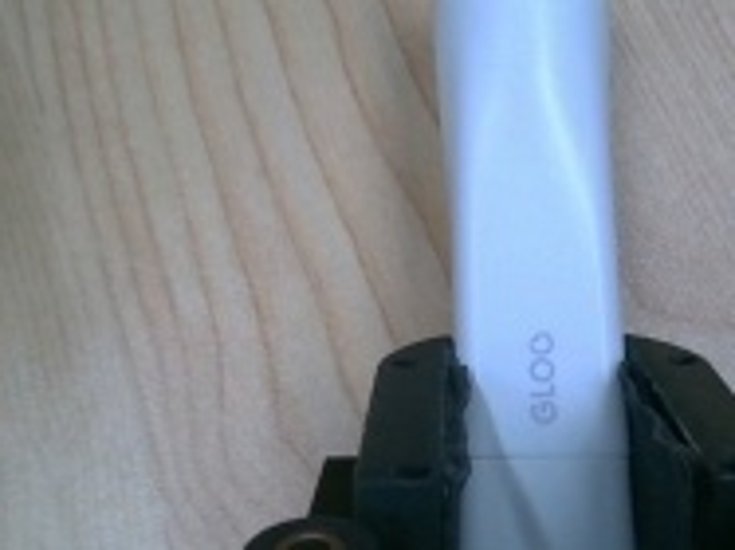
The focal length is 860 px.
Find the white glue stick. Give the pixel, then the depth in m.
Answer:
(528, 186), 0.090 m

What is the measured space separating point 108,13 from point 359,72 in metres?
0.042

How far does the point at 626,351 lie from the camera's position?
87 millimetres

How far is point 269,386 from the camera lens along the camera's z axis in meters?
0.120

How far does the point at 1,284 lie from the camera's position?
12.9 cm

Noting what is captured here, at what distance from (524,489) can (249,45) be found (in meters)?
0.090

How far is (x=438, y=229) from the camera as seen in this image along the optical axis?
0.127 metres

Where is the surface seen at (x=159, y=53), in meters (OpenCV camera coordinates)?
(-0.032, -0.035, 0.143)

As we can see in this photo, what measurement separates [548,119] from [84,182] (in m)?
0.075

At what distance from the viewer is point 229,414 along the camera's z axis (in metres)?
0.119

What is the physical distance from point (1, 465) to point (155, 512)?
0.022m

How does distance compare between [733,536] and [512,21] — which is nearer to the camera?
[733,536]

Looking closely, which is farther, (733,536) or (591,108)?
(591,108)

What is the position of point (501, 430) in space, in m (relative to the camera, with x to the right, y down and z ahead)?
(0.014, 0.016, 0.084)

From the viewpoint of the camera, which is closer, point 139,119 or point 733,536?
point 733,536

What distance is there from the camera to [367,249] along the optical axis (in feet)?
0.416

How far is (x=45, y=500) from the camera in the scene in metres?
0.117

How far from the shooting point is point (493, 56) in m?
0.093
